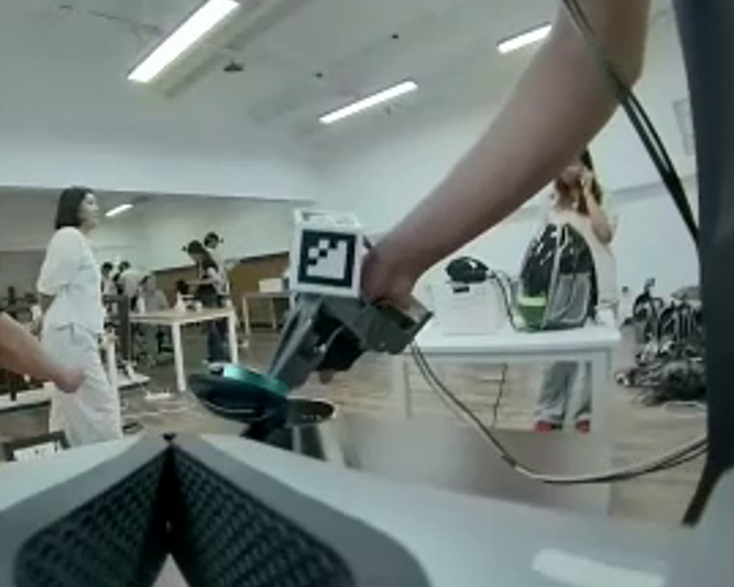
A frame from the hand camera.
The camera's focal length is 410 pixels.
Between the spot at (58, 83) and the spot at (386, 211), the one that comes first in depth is the spot at (58, 83).
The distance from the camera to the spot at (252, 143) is 18.2 feet.
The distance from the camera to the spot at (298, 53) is 14.0 feet.
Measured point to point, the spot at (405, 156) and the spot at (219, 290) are 10.7 feet apart.
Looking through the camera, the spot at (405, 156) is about 19.9 feet away.
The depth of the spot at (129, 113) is 12.8 feet.
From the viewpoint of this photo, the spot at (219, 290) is 16.8 feet away.
